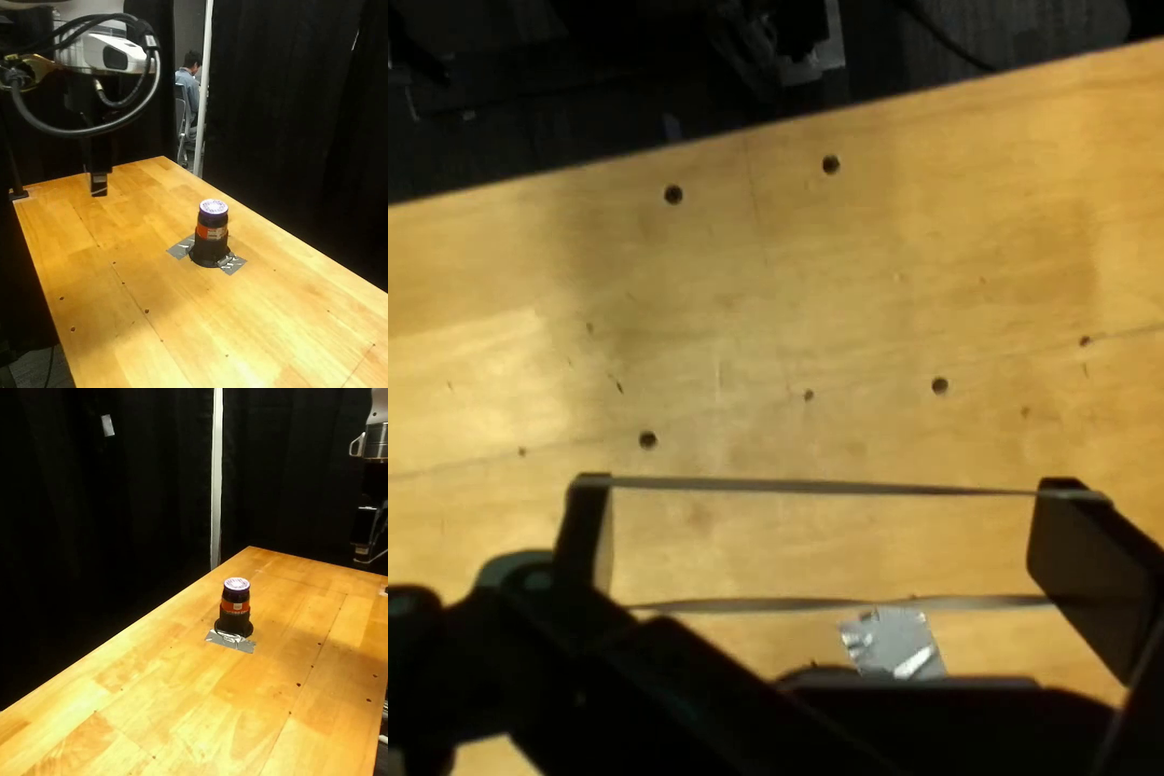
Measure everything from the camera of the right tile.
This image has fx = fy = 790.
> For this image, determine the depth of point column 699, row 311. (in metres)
0.422 metres
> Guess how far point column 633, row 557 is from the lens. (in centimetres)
45.1 centimetres
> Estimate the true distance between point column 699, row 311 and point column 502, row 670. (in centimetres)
32.4 centimetres
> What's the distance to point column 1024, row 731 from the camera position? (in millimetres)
92 millimetres
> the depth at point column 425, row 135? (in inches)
45.7 inches
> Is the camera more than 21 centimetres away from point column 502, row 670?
No
